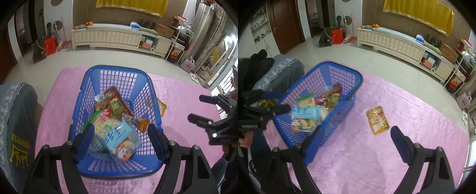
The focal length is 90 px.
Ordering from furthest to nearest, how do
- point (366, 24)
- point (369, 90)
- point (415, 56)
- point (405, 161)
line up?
point (366, 24), point (415, 56), point (369, 90), point (405, 161)

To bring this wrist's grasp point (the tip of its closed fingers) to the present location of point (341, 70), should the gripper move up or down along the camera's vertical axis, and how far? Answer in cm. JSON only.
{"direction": "up", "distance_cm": 13.1}

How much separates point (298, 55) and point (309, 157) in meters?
2.11

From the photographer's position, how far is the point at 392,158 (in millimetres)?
225

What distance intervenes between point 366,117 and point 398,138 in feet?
0.71

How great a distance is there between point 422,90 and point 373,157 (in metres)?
1.07

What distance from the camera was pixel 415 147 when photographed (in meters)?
0.06

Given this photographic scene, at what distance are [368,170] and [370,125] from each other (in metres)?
0.14

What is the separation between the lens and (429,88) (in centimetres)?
93.4

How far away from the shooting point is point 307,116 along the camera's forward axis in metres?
0.20

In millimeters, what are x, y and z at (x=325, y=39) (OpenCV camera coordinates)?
(-619, -1185, 1374)

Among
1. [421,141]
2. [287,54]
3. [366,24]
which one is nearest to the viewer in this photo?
[421,141]

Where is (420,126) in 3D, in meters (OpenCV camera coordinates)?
(0.238, 0.093, 0.276)

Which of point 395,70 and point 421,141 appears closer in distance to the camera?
point 421,141

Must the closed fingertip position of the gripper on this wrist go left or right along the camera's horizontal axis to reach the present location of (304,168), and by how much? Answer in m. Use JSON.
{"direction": "left", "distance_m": 0.038}

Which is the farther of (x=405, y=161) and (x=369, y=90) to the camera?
(x=369, y=90)

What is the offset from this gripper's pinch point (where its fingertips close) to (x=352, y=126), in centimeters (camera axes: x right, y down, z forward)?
(-1.7, 4.2, 15.6)

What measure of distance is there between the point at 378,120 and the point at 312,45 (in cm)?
224.6

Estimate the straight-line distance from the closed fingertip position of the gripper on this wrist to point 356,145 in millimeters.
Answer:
155

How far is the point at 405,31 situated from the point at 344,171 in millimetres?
1805

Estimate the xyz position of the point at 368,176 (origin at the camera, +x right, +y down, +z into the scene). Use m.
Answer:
(0.031, 0.217, 0.198)

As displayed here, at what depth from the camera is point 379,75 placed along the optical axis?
1034mm

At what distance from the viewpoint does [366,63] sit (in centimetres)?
115.1

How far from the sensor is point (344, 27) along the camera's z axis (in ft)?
4.46

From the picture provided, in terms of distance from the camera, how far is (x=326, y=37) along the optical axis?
1356 millimetres

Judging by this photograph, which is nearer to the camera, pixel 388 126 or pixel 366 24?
pixel 388 126

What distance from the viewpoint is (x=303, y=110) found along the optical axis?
0.21m
